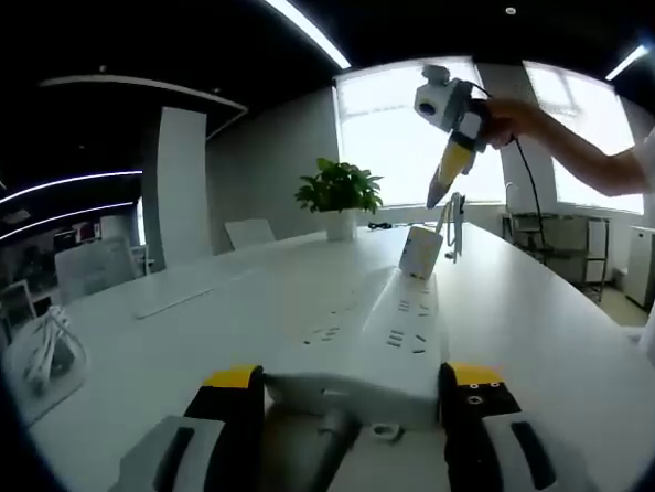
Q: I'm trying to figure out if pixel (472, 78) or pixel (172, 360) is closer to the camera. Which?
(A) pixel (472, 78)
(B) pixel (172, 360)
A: (B)
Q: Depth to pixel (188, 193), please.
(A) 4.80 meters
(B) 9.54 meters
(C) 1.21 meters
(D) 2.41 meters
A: (D)
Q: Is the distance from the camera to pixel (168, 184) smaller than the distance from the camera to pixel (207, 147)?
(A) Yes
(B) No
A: (A)
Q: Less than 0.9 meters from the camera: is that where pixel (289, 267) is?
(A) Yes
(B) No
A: (A)
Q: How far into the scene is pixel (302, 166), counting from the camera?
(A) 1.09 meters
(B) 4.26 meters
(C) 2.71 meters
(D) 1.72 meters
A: (C)
